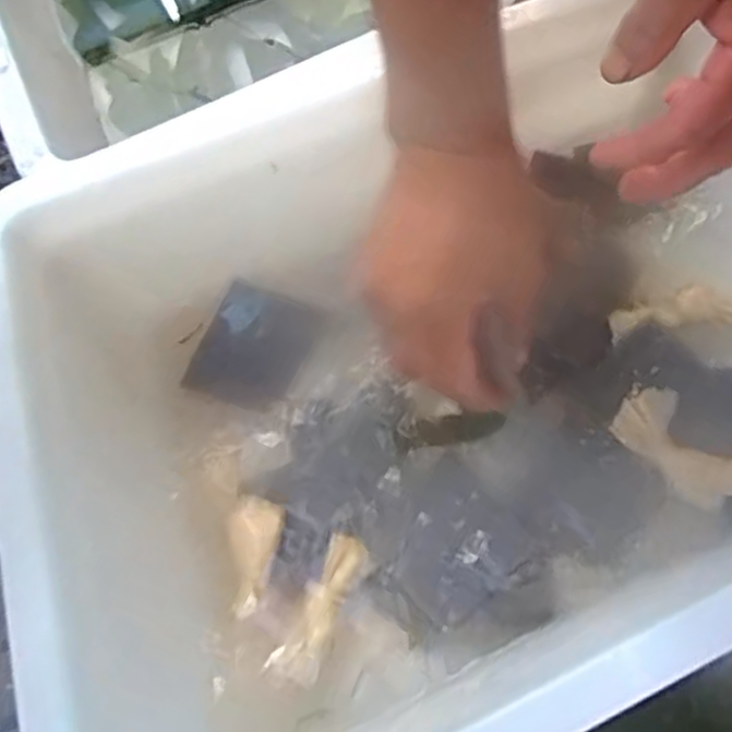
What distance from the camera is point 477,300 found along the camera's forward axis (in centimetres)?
30.4

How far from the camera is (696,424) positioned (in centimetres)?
36.1

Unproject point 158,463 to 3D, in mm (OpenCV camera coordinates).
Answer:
(-93, 41, 410)

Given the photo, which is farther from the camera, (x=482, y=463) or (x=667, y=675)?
(x=482, y=463)

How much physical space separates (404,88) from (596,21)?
146 millimetres

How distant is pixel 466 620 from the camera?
35.8 cm

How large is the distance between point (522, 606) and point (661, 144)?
20.4cm

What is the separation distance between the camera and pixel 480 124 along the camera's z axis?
0.288 meters

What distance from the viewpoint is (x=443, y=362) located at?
304 millimetres

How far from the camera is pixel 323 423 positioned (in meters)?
0.400

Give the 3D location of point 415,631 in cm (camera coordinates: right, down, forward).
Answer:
(2.5, 10.9, 36.2)

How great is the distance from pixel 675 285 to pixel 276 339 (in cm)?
21.1

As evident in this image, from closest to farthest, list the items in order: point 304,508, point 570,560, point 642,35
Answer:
point 642,35, point 570,560, point 304,508

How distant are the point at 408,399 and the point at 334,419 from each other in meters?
0.037

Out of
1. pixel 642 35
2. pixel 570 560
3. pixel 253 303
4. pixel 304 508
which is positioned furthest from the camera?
pixel 253 303

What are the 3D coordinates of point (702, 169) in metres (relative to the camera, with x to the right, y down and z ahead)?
(0.132, -0.076, 0.281)

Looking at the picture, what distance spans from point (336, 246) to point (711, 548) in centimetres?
24.3

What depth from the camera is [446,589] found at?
0.365 metres

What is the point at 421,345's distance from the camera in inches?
11.83

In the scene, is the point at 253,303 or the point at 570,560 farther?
the point at 253,303

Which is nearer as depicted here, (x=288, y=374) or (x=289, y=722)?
(x=289, y=722)

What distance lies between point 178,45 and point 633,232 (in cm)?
32.6

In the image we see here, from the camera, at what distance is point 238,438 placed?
41.1 centimetres
